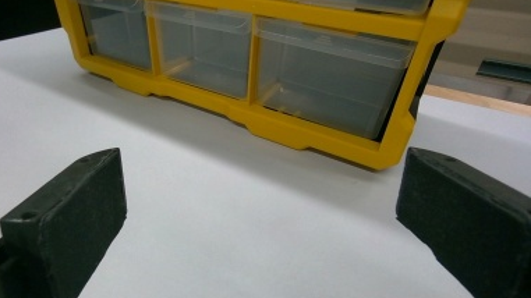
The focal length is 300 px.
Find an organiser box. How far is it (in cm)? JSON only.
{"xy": [331, 74], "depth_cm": 24.1}
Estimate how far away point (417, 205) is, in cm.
8.8
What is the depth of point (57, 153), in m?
0.261
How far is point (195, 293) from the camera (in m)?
0.163
